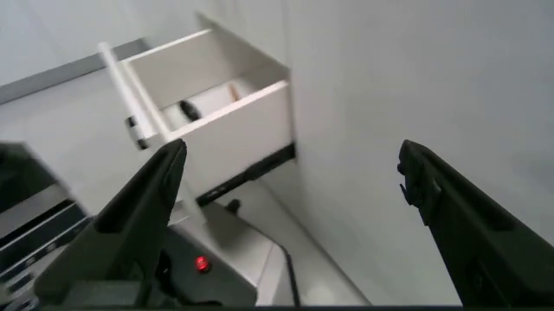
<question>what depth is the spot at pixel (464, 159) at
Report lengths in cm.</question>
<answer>21.3 cm</answer>
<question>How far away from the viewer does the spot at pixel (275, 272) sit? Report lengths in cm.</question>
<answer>52.7 cm</answer>
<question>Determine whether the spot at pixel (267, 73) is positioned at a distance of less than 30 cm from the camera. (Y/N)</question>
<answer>N</answer>
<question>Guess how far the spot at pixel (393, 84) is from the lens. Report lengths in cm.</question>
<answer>23.8 cm</answer>
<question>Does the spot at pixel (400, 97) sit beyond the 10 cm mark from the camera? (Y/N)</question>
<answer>Y</answer>
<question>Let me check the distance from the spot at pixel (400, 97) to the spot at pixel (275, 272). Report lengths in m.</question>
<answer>0.406 m</answer>
